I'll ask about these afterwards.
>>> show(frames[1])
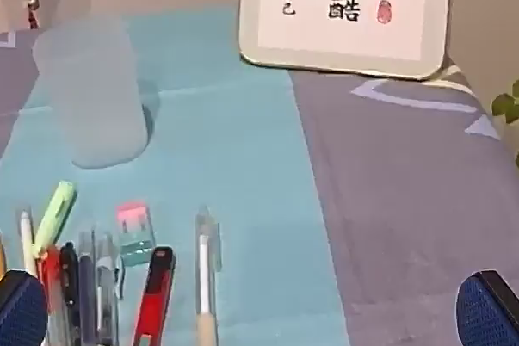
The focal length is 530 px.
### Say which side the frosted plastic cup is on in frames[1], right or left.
Left

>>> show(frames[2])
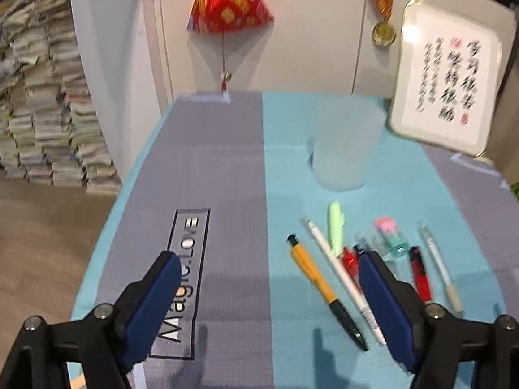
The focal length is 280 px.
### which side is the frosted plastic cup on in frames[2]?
Right

